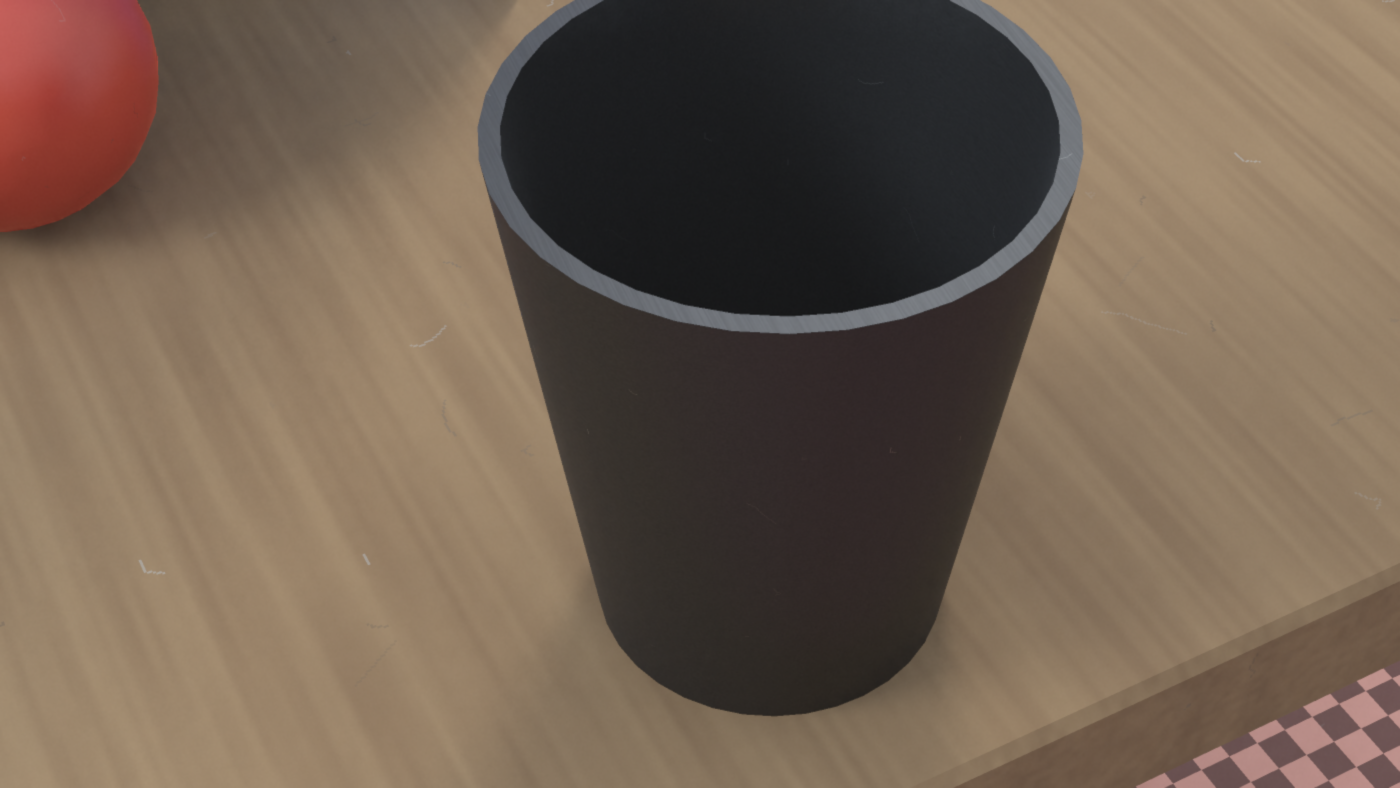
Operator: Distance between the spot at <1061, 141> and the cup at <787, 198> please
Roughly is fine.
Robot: My estimate is 0.06 m.
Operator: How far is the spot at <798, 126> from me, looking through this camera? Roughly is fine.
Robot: The depth is 0.34 m.
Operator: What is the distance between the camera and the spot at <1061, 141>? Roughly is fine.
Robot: It's 0.29 m away.
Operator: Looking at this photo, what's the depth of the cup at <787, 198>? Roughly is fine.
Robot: The camera is 0.35 m from the cup at <787, 198>.
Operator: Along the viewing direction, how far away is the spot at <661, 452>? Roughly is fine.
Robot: The spot at <661, 452> sits about 0.29 m away.
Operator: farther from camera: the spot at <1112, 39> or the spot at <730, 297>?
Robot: It's the spot at <1112, 39>.
